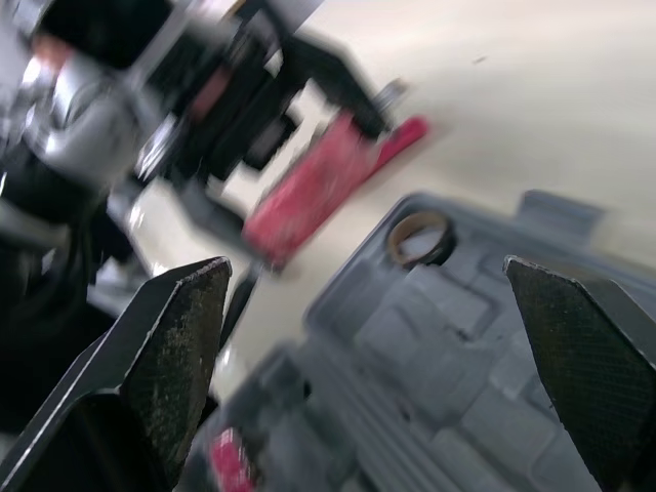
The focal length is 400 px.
depth of pixel (x=306, y=361) = 0.24 metres.
distant one of pixel (x=445, y=249), pixel (x=261, y=235) = Pixel (x=445, y=249).
pixel (x=340, y=137) observed depth = 0.14 metres.
